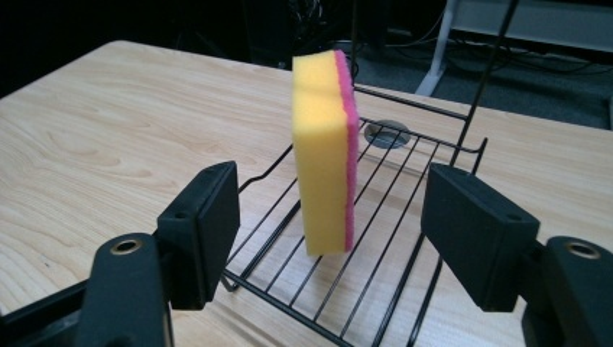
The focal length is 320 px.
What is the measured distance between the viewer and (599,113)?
4.219ft

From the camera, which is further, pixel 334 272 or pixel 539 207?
pixel 539 207

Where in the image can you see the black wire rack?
(405, 239)

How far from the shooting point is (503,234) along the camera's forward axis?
0.067 metres

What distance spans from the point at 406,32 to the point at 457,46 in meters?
0.292

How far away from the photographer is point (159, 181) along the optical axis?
12.76 inches

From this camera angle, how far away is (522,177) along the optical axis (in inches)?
11.37

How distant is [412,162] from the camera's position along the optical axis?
12.31 inches

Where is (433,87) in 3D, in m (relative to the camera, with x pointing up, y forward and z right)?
(0.388, 1.419, 0.576)

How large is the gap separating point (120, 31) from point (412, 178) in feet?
3.926

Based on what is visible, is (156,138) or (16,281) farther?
(156,138)

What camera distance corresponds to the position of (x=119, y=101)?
440 mm

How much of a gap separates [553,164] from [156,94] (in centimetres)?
48.1

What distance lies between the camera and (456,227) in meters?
0.082

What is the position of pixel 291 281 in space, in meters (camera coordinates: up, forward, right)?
(-0.082, 0.238, -0.011)

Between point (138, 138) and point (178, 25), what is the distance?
3.768 ft

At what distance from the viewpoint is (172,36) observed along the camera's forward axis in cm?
134.4

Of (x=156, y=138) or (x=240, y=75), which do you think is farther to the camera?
(x=240, y=75)
